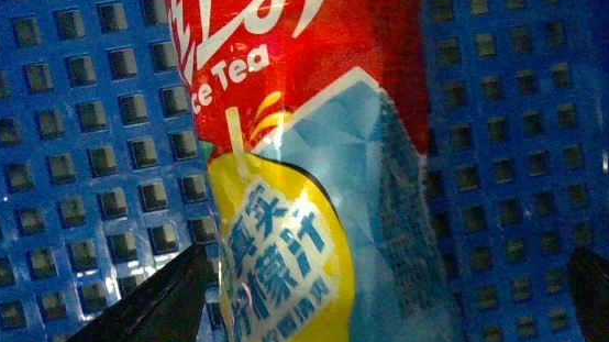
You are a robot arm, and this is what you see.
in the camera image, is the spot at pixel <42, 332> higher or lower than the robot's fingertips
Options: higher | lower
lower
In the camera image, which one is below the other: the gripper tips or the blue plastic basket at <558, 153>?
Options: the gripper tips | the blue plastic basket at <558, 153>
the gripper tips
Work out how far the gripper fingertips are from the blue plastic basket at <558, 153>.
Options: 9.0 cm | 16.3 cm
9.0 cm
